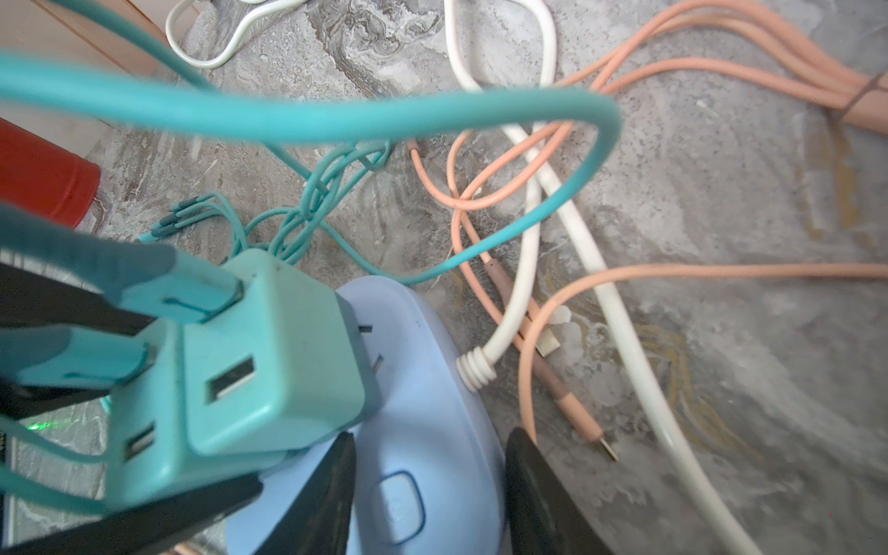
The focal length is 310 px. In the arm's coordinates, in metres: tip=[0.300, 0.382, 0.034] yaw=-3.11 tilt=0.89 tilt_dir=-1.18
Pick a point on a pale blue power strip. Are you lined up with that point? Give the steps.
Pale blue power strip: pixel (427, 507)
Going straight down, the gripper lands at: (418, 448)
Gap right in the image ≈ 0.005 m
Gap up in the image ≈ -0.013 m
Image right, in the arm's axes = (cos(yaw), sin(yaw)) = (cos(-3.11), sin(-3.11)) = (-1.000, -0.032)
Image up, in the arm's axes = (-sin(yaw), cos(yaw)) = (0.032, -1.000)
Move = gap right × image right + gap up × image up = 0.005 × (-1.000, -0.032) + (-0.013) × (0.032, -1.000) = (-0.005, 0.013) m
Goal = tip + move = (0.300, 0.382) + (-0.005, 0.013) = (0.295, 0.395) m
Distance to move = √((-0.005)² + 0.013²) = 0.014 m
Lined up (within 0.02 m)? 0.014 < 0.02, so yes
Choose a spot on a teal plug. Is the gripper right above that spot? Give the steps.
Teal plug: pixel (282, 384)
Going straight down, the gripper lands at: (418, 448)
Gap right in the image ≈ -0.007 m
Gap up in the image ≈ 0.017 m
Image right, in the arm's axes = (cos(yaw), sin(yaw)) = (cos(-3.11), sin(-3.11)) = (-1.000, -0.032)
Image up, in the arm's axes = (-sin(yaw), cos(yaw)) = (0.032, -1.000)
Move = gap right × image right + gap up × image up = -0.007 × (-1.000, -0.032) + 0.017 × (0.032, -1.000) = (0.008, -0.017) m
Goal = tip + move = (0.300, 0.382) + (0.008, -0.017) = (0.308, 0.365) m
Distance to move = √(0.008² + (-0.017)²) = 0.019 m
Lined up (within 0.02 m)? 0.019 < 0.02, so yes
